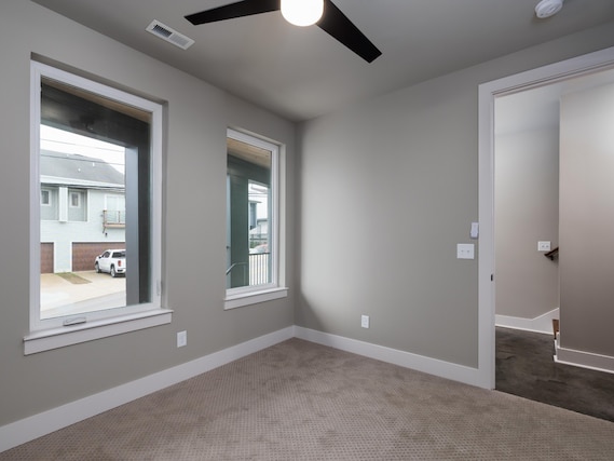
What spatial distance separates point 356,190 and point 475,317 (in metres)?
1.60

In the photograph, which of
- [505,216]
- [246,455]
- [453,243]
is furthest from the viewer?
[505,216]

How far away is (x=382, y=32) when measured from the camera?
2138 mm

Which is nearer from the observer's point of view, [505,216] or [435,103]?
[435,103]

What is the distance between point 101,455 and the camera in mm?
1734

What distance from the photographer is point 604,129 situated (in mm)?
3001

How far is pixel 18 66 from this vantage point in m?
1.86

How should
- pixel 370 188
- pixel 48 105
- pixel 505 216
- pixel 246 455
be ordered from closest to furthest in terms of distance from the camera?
pixel 246 455 → pixel 48 105 → pixel 370 188 → pixel 505 216

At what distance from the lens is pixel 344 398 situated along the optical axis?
2.35 m

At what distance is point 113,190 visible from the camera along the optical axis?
7.98 feet

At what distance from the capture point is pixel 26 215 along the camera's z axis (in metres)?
1.90

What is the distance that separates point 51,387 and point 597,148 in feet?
15.8

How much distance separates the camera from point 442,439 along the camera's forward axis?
6.14ft

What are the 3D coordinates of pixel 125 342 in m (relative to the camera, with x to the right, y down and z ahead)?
(-1.31, 0.81, 2.31)

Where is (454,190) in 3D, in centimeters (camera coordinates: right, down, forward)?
(126, -34, 269)

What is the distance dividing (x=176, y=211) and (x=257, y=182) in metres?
1.16

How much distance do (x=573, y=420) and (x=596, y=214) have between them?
1.95 m

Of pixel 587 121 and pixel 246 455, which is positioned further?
pixel 587 121

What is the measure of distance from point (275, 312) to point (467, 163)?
8.01ft

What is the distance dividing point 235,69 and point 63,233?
178 centimetres

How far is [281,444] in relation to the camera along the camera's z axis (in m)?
1.84

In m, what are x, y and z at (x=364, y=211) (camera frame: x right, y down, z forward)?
(0.59, -0.20, 3.26)

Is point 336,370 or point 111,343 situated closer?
point 111,343
